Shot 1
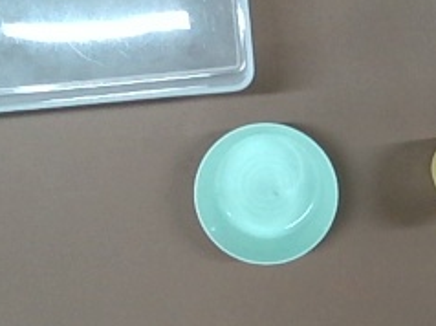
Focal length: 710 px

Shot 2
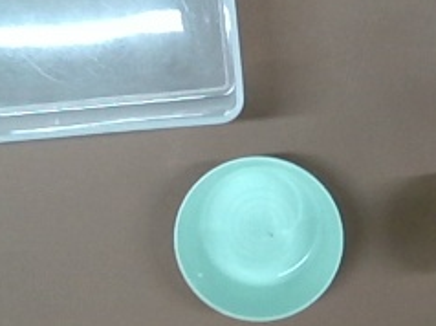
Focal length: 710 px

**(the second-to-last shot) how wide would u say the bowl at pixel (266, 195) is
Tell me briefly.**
I'd estimate 12.5 cm.

